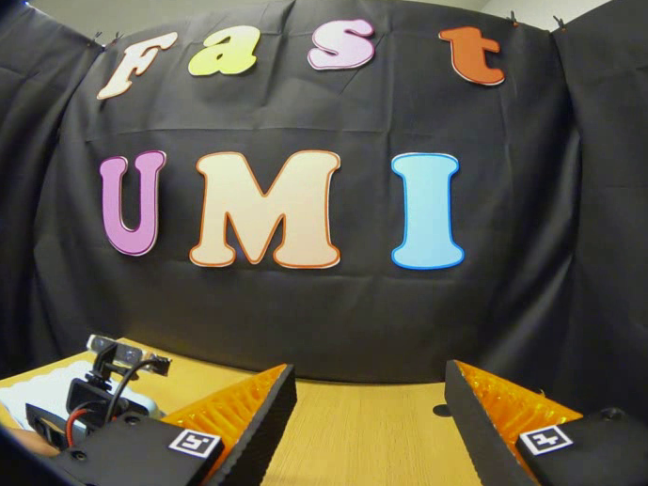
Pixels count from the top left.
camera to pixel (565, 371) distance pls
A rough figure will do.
63 centimetres.
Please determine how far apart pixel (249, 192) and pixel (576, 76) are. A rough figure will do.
109 centimetres.
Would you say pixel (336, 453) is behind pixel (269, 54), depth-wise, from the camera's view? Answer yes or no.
No.
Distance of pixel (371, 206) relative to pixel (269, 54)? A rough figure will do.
62 centimetres.
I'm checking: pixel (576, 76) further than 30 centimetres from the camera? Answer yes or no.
Yes.
